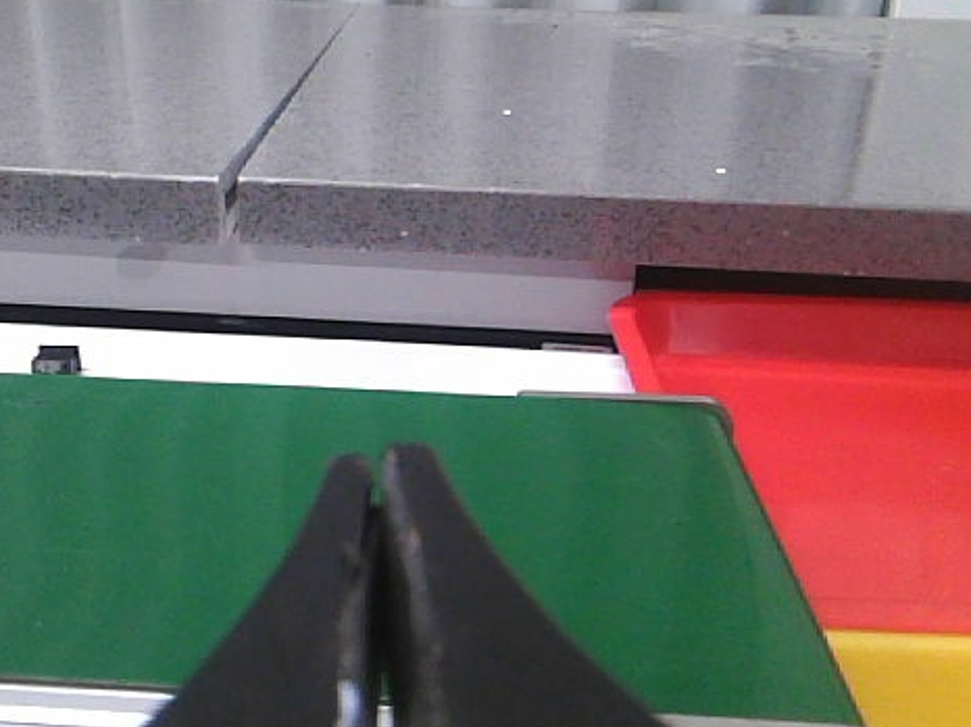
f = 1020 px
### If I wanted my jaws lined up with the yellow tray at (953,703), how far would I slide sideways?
right: 17.9 centimeters

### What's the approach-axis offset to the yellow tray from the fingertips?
approx. 15.8 centimeters

